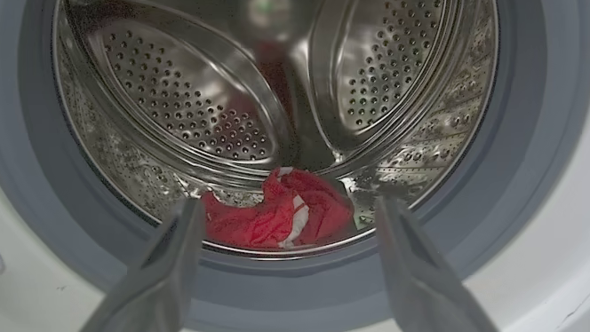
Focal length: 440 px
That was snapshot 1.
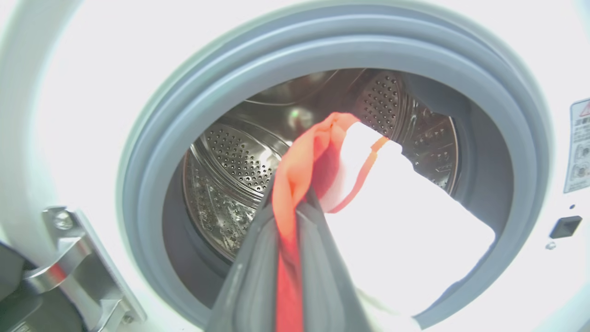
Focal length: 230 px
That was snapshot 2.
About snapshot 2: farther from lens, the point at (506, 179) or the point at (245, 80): the point at (506, 179)
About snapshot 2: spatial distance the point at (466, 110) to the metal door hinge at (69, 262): 34 cm
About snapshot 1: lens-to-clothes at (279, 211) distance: 44 cm
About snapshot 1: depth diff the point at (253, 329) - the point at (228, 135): -36 cm
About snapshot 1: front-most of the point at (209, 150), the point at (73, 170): the point at (73, 170)
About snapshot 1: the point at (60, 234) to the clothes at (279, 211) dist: 21 cm
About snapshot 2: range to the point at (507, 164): 17 cm
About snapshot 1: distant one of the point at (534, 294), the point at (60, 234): the point at (534, 294)
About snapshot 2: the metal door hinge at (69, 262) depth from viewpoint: 16 cm
